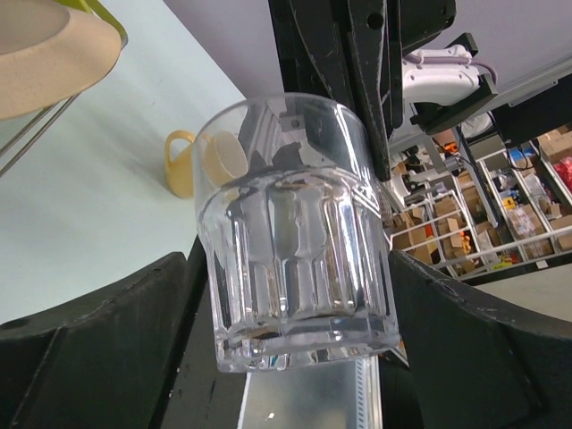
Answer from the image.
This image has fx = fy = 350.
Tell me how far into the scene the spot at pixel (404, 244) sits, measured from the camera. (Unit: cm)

417.5 cm

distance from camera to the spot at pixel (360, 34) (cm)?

16.6 cm

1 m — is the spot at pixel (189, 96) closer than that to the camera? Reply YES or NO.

YES

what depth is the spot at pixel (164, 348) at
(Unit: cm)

12.4 cm

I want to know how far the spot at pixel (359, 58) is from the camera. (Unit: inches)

6.4 in

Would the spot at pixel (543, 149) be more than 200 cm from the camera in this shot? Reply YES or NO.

YES

